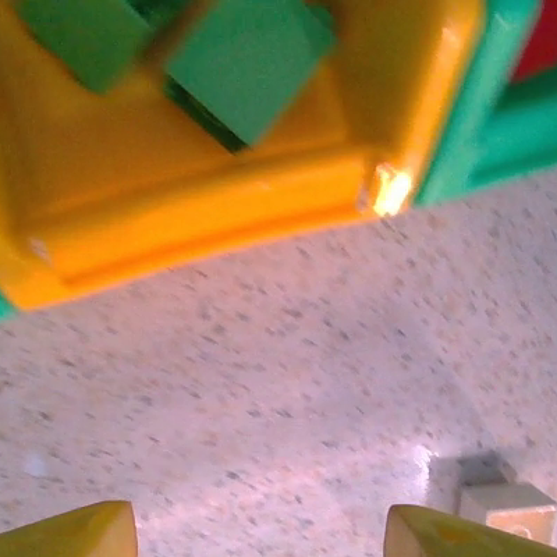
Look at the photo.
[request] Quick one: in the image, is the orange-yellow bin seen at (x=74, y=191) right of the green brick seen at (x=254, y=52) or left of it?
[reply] left
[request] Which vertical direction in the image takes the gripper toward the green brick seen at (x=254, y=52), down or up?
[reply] up
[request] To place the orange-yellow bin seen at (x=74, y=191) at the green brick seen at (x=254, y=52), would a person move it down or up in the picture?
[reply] up
